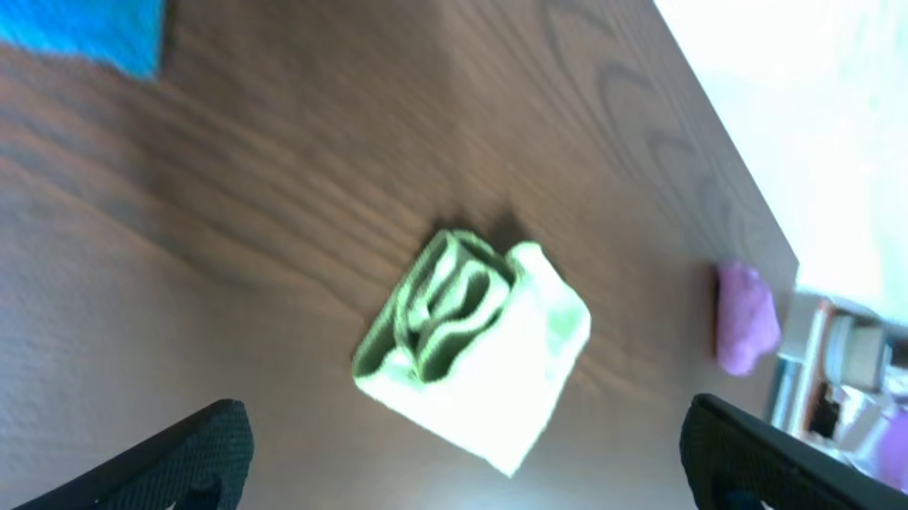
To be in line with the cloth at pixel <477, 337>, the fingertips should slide 0.4 inches to the right.
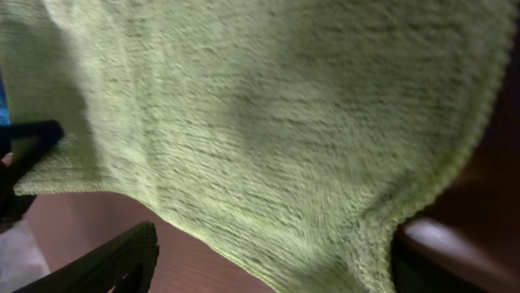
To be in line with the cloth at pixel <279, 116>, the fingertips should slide 0.3 inches to the right.
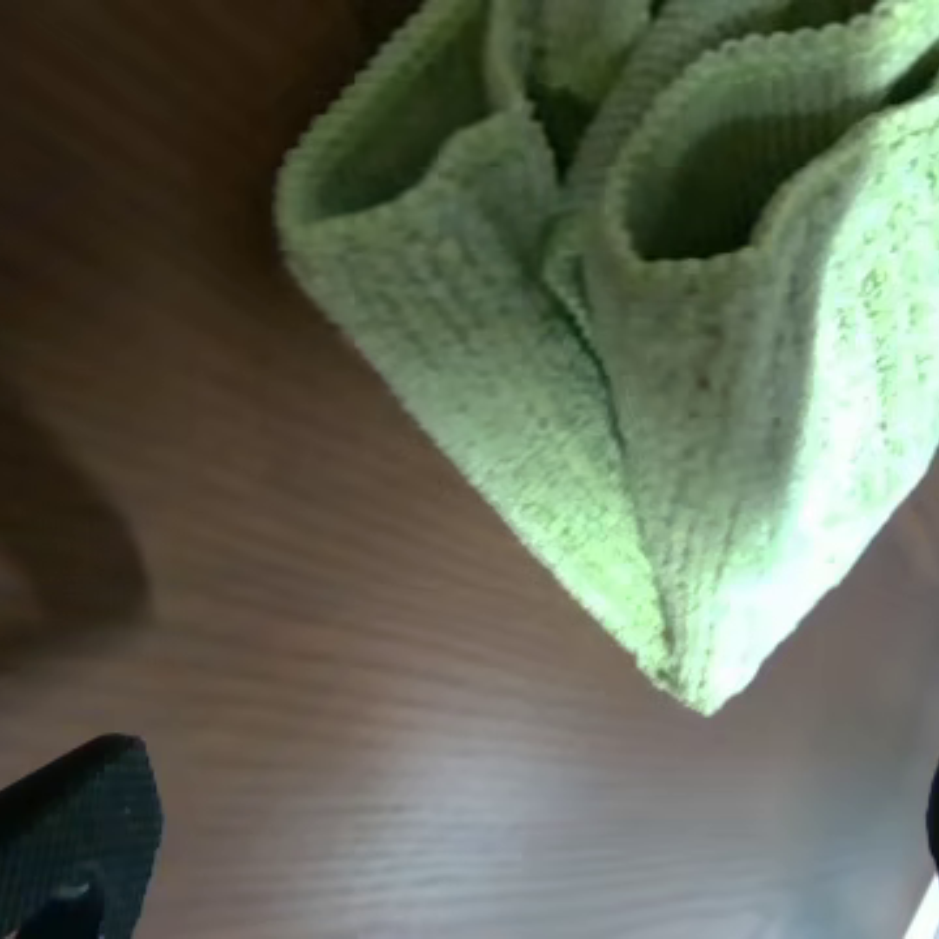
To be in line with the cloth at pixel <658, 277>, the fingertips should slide 0.6 inches to the right.
